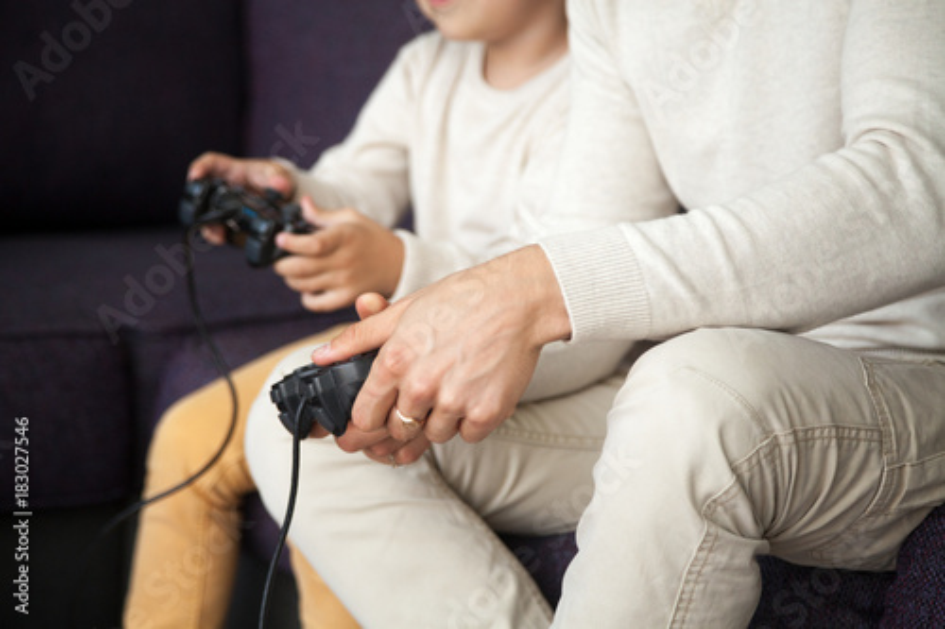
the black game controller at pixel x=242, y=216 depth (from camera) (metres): 1.31
